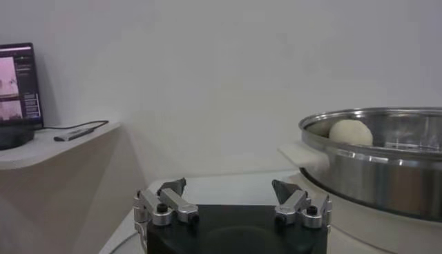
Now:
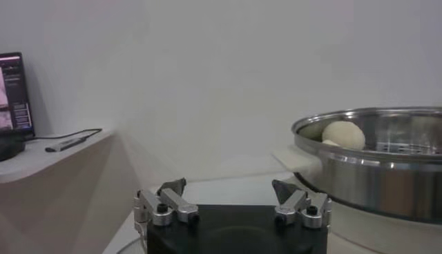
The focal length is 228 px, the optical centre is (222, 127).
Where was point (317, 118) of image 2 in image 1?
[324, 116]
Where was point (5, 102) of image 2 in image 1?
[15, 91]
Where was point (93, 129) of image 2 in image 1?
[100, 121]
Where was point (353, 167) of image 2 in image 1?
[360, 163]
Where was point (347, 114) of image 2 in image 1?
[355, 113]
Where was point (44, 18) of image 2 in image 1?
[56, 10]
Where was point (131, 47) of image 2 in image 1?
[140, 40]
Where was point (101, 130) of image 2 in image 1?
[108, 121]
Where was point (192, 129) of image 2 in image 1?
[198, 124]
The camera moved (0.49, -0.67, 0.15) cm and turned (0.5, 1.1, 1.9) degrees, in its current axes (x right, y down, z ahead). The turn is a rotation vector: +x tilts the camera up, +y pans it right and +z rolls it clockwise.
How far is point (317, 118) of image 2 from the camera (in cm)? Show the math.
In image 1: (324, 116)
Lens distortion: small
Corrected for the turn = (324, 116) rotated by (-0.5, -1.1, -1.9) degrees = (318, 115)
Parallax in y = 115 - 118 = -3 px, too small to triangulate
Depth ≈ 44.8 cm
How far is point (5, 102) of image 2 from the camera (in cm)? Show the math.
In image 1: (15, 91)
Lens distortion: small
Corrected for the turn = (15, 91) rotated by (-0.5, -1.1, -1.9) degrees = (6, 99)
Parallax in y = 99 - 102 = -3 px, too small to triangulate
Depth ≈ 65.5 cm
